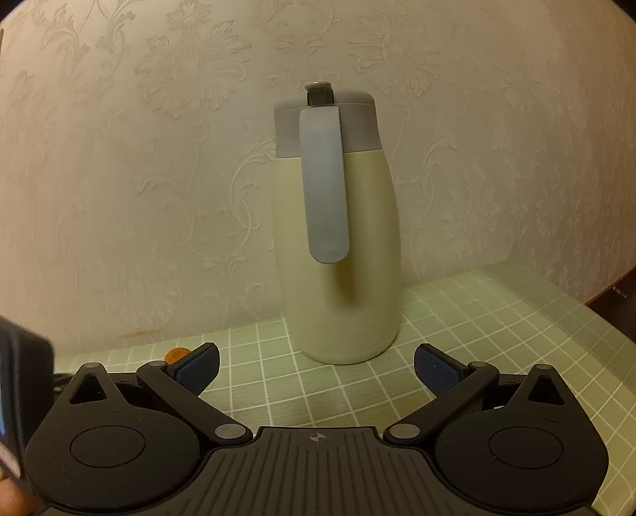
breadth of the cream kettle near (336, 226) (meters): 0.12
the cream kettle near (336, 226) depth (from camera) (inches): 8
